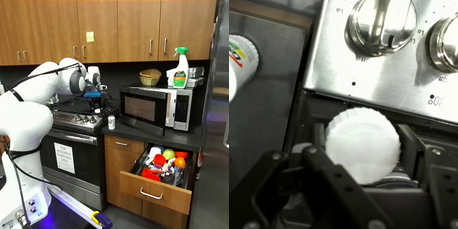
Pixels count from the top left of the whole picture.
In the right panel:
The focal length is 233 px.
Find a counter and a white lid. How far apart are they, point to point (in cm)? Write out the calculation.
Counter: pixel (266, 108), depth ≈ 29.3 cm
White lid: pixel (364, 151), depth ≈ 15.9 cm
Difference across the image ≈ 10.2 cm
Depth difference = 29.3 − 15.9 = 13.4 cm
Total distance = √(difference across the image² + depth difference²) = √(10.2² + 13.4²) = 16.8 cm
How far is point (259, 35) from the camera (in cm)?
25.6
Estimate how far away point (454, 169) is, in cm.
10.4
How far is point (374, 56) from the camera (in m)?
0.20
